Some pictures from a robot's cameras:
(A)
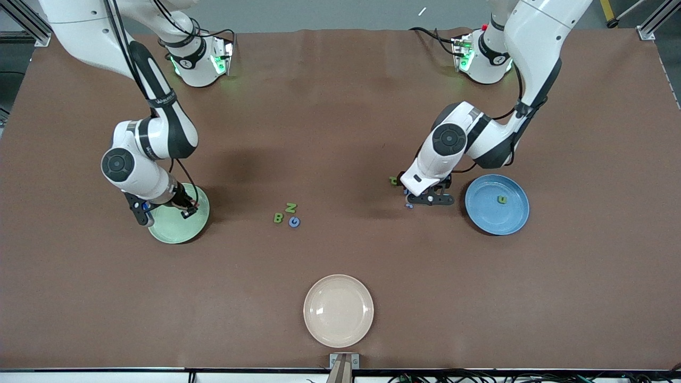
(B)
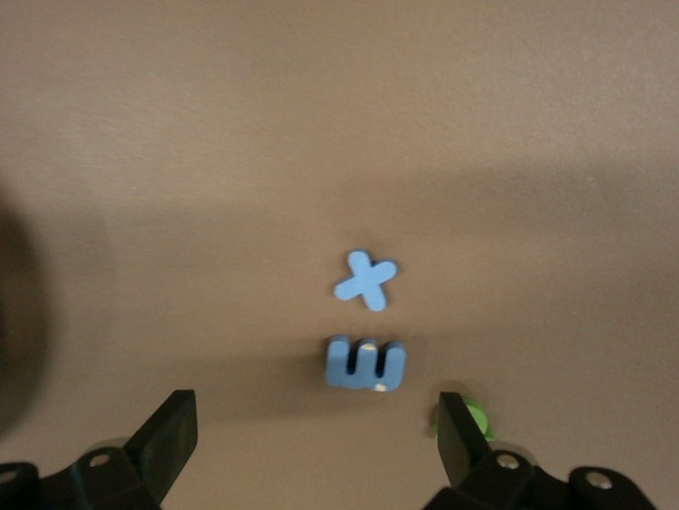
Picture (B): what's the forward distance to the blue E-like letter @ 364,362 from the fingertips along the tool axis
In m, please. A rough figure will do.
0.03

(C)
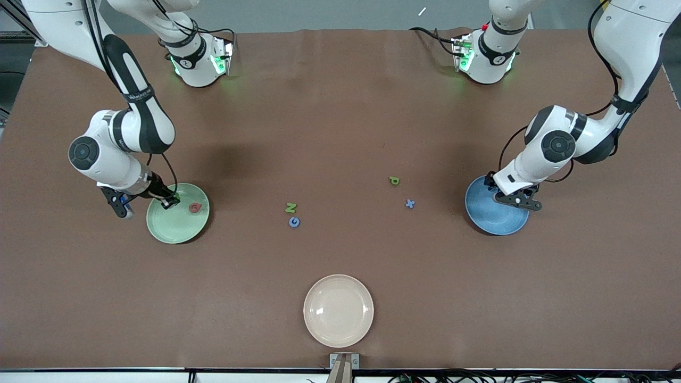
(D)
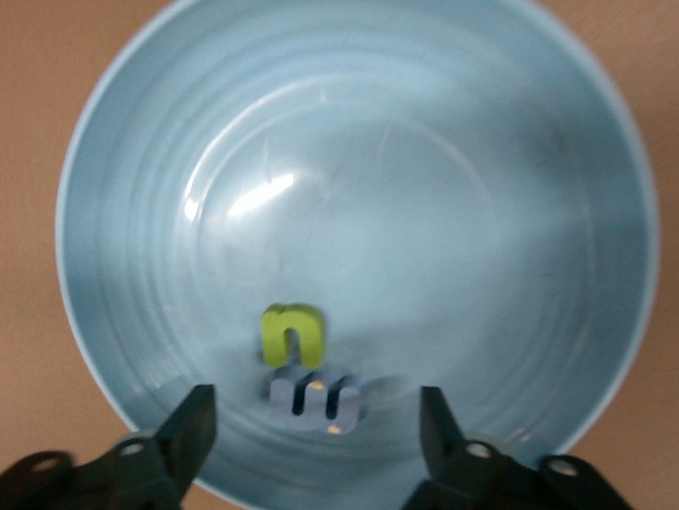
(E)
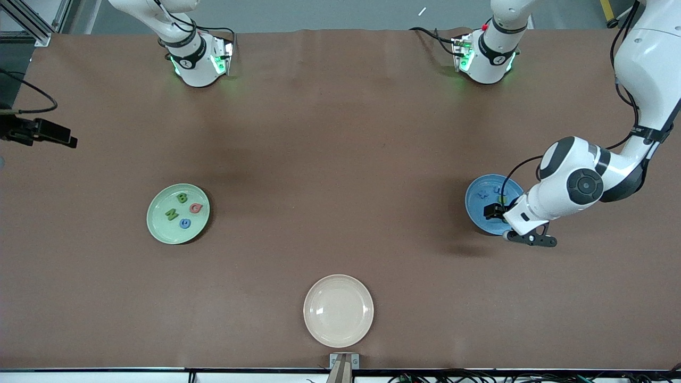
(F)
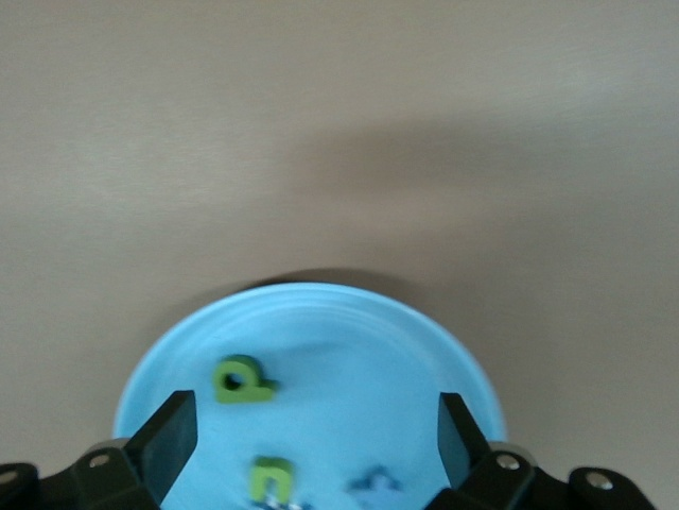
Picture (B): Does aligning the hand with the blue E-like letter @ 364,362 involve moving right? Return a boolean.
true

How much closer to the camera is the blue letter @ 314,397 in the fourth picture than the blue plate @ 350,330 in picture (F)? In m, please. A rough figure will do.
0.05

